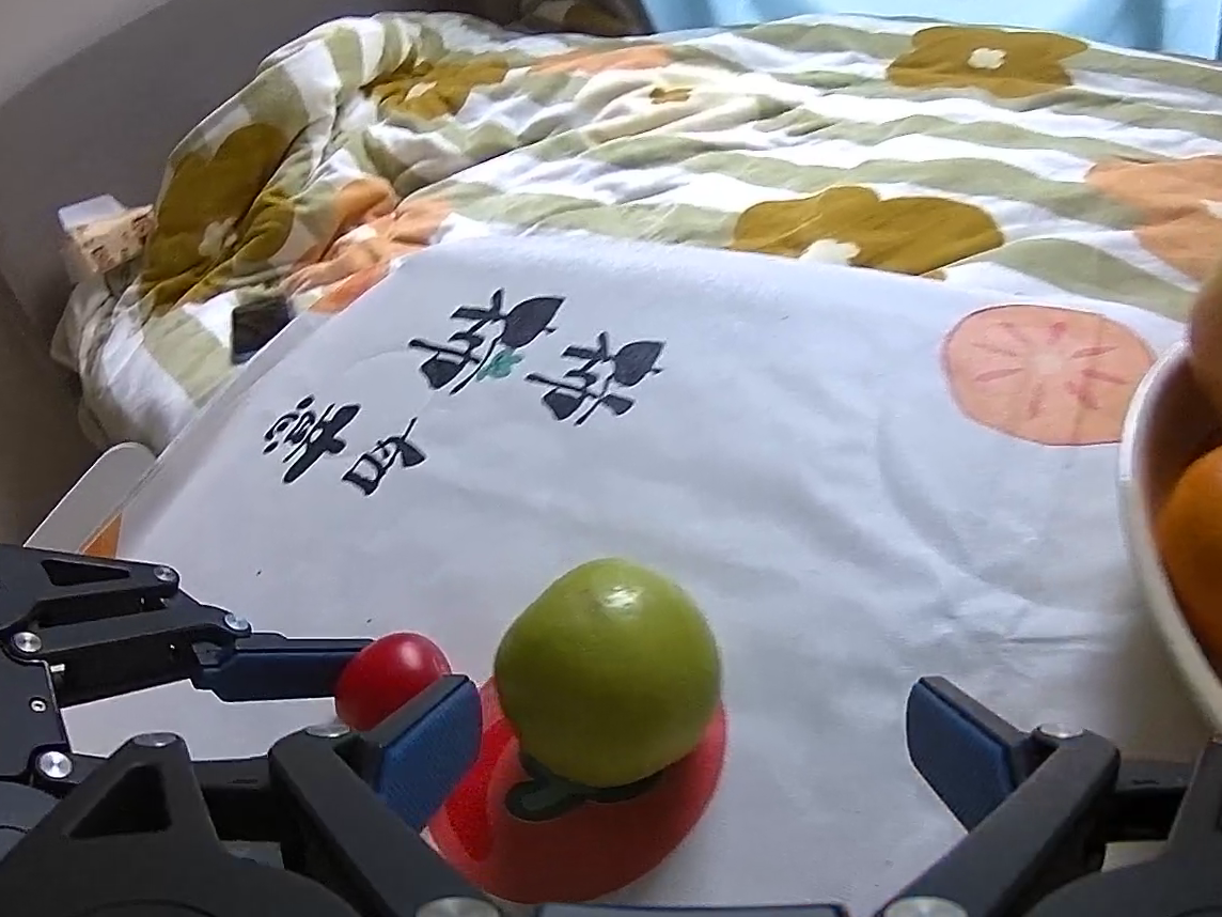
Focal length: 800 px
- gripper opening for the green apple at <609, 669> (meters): 0.051
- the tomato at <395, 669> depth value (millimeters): 196
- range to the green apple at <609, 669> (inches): 6.5
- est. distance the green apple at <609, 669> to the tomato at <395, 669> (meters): 0.067
